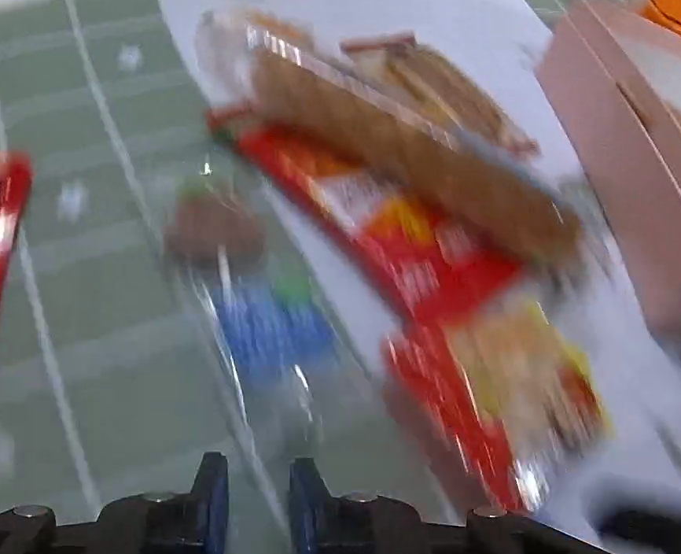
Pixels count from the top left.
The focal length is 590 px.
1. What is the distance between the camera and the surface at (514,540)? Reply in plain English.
The depth is 8 centimetres.
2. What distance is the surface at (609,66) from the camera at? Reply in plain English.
28 centimetres, roughly.
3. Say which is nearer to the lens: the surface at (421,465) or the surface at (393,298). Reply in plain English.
The surface at (421,465) is nearer.
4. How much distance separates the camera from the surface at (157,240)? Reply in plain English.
I'd estimate 21 centimetres.
